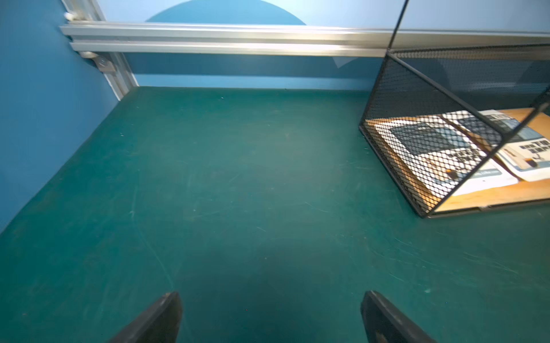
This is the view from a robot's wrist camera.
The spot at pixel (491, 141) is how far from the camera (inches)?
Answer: 5.6
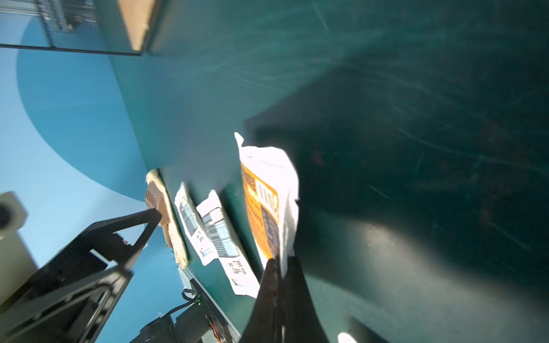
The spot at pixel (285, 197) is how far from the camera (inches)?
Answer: 3.1
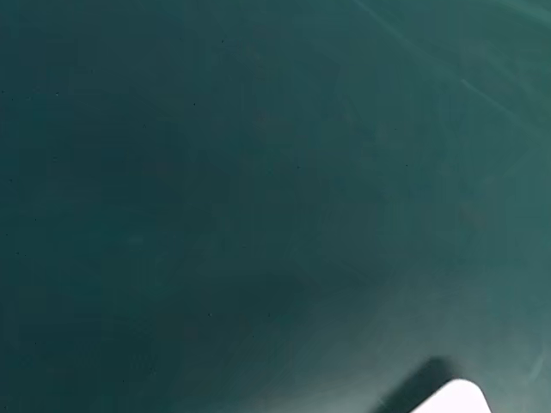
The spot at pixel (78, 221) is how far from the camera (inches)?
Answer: 6.1
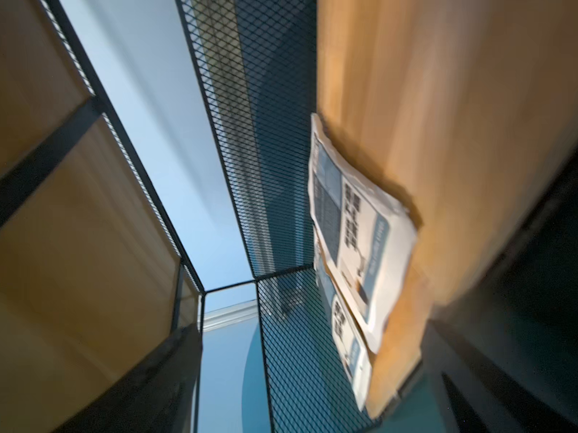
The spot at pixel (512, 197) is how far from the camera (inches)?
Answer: 2.3
